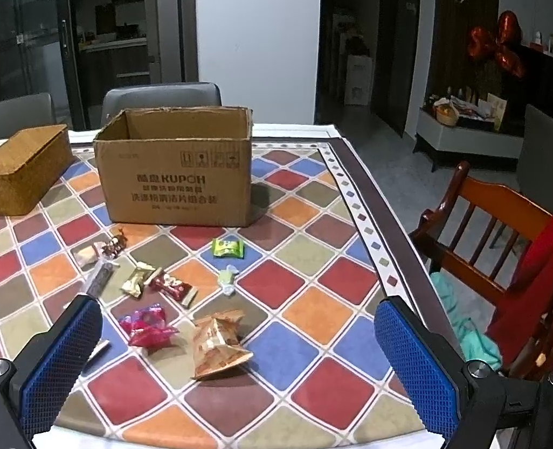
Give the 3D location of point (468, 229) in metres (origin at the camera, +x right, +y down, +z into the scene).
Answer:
(1.182, 0.049, 1.800)

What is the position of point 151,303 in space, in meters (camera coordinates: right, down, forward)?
(-0.153, 0.100, 0.385)

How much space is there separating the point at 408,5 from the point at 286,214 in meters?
2.968

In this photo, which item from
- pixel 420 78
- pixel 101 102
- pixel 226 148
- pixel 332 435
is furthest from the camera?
pixel 101 102

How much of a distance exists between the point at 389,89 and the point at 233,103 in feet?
7.410

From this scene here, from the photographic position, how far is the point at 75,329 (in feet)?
0.273

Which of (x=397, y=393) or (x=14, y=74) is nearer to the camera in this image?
(x=397, y=393)

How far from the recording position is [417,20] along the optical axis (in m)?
2.294

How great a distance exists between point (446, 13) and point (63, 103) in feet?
9.090

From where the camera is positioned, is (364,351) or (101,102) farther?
(101,102)

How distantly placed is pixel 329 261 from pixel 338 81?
3.565m

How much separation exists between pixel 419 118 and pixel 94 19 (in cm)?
368.7

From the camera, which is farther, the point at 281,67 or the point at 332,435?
the point at 281,67

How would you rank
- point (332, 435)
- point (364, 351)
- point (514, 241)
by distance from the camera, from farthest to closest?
1. point (514, 241)
2. point (364, 351)
3. point (332, 435)

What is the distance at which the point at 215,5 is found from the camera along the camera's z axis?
4.197ft

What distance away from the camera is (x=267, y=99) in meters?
1.592

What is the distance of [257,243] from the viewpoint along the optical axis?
19.42 inches

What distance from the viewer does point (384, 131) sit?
9.808ft

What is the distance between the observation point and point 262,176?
2.155ft

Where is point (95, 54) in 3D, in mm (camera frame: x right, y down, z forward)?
(-1955, -1859, 2909)

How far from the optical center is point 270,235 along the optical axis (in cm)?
50.8

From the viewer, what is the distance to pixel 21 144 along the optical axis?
55.8cm

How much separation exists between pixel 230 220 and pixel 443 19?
2.529m
